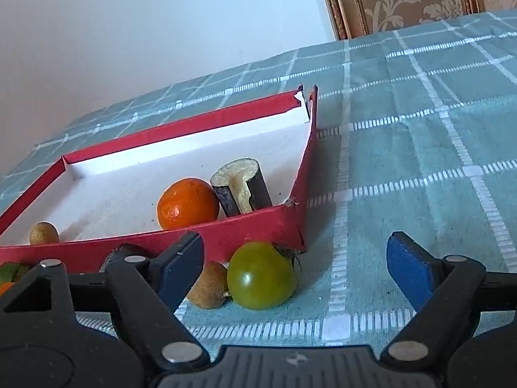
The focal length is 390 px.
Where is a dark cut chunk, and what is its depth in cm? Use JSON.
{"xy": [241, 186], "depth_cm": 24.6}
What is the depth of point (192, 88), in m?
0.67
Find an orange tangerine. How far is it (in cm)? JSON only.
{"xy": [188, 204], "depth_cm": 23.8}
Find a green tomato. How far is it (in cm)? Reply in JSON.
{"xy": [261, 275], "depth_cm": 17.1}
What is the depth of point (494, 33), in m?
0.49
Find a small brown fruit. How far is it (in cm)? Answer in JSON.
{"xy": [44, 234], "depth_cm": 27.0}
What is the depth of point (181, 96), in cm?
65.8
